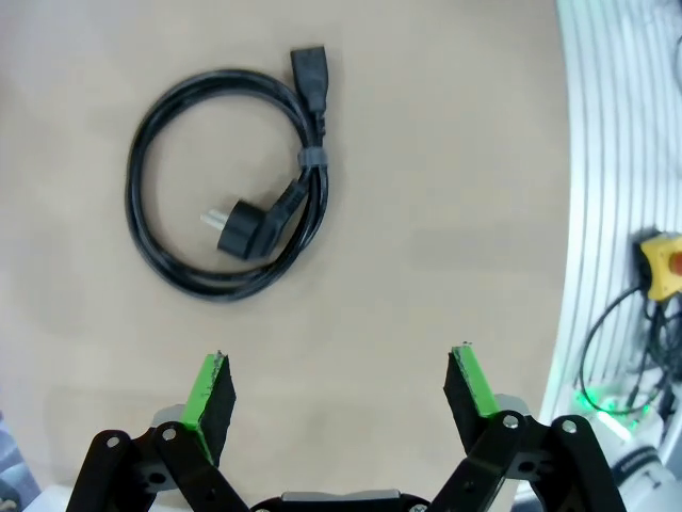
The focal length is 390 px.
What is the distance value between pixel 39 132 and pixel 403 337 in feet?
1.14

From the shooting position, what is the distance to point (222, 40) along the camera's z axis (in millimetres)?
237

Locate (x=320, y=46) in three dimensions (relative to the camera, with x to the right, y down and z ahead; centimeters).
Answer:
(-1.4, -15.2, 24.2)

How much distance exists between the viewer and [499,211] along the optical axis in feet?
0.90

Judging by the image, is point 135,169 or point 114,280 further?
point 114,280

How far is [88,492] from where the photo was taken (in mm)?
67

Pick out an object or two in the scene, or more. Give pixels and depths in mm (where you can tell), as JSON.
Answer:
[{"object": "worktop", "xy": [426, 160], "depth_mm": 265}, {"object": "coiled cable", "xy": [230, 181]}]

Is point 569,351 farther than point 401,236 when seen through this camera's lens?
Yes

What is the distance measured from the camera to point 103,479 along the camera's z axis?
0.236 feet

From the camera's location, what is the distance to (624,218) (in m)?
0.43

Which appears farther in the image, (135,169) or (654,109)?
(654,109)

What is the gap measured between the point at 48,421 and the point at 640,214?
796 millimetres

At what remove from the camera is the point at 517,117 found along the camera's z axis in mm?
260

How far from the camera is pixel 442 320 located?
0.963 ft

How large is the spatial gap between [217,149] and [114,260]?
0.12 meters

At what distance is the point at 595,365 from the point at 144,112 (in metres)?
0.64

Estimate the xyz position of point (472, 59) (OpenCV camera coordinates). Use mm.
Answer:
(98, -151, 248)

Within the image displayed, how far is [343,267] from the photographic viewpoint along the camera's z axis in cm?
27.9
